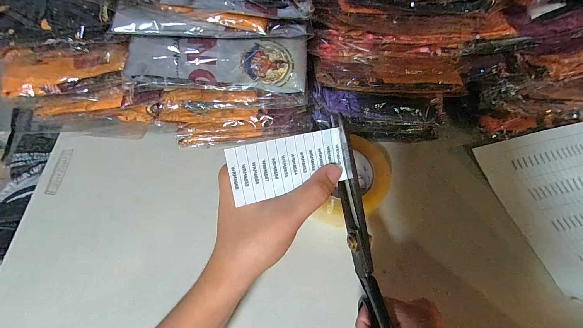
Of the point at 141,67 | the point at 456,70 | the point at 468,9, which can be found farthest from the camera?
the point at 456,70

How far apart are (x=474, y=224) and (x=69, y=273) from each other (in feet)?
1.699

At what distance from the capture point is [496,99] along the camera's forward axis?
0.376m

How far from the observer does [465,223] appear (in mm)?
342

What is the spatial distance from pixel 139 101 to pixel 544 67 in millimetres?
508

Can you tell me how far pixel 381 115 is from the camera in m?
0.353

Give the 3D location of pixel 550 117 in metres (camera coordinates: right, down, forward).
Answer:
(0.388, -0.070, 0.396)

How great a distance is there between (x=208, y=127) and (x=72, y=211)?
22.5cm

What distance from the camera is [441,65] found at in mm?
320

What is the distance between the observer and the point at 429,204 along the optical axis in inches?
14.28

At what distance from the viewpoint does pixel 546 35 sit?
0.297 meters

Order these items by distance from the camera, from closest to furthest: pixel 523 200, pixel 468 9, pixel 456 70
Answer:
pixel 468 9 → pixel 456 70 → pixel 523 200

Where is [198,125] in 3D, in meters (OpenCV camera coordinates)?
(-0.131, -0.054, 0.372)

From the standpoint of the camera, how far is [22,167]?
54.5 centimetres

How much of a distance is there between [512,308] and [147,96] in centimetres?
51.2

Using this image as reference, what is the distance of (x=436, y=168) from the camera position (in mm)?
386

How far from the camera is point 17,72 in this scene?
12.84 inches

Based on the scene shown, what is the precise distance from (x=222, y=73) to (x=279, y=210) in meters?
0.169

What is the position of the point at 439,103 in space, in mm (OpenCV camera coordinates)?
(194, -79, 346)

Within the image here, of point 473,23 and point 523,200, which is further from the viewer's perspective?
point 523,200

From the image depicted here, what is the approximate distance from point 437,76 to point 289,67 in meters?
0.189

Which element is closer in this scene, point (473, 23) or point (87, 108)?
point (473, 23)

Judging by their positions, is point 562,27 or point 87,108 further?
point 87,108
